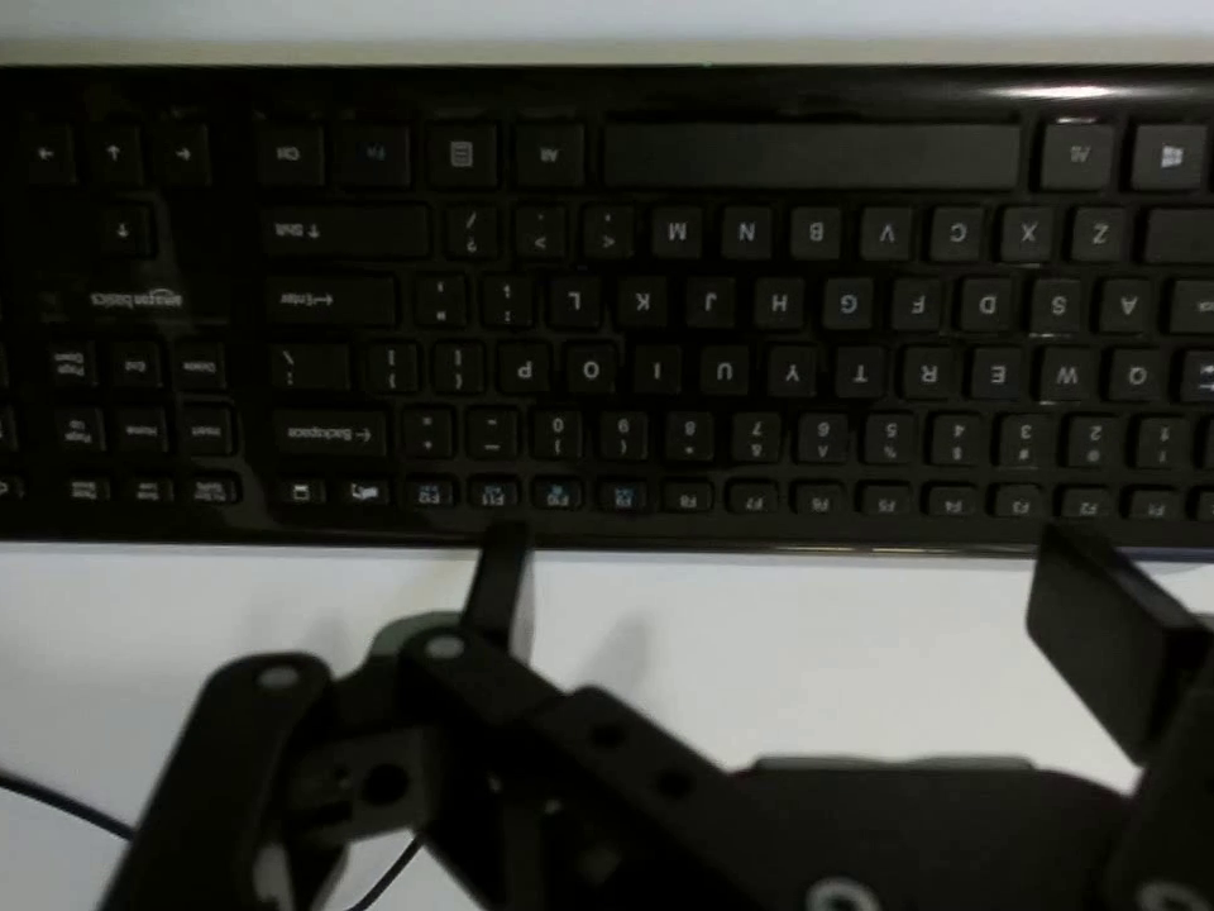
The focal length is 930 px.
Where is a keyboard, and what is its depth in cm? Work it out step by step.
Position in the image: (699, 308)
Endpoints: (562, 67), (562, 545)
Apparent span = 545 - 67 = 478 px
Physical span ~ 13.4 cm
Depth = focal length * physical span / apparent span = 930 * 13.4 / 478 = 26.1 cm
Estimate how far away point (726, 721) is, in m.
0.31
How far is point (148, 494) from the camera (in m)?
0.28
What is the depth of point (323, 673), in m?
0.11
